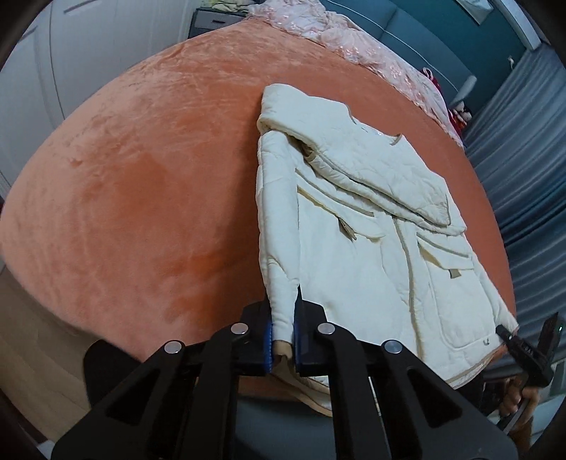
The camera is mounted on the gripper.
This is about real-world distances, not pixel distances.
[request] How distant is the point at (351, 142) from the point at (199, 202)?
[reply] Approximately 287 mm
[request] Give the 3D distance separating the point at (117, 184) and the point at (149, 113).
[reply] Approximately 155 mm
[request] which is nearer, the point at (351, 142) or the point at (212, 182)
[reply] The point at (212, 182)
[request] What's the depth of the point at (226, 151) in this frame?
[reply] Approximately 298 mm
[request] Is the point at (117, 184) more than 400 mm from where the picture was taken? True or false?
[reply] False
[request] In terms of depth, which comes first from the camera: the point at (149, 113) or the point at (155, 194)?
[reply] The point at (155, 194)
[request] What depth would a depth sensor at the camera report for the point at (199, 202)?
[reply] Approximately 245 mm
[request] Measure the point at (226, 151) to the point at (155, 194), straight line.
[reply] Approximately 123 mm
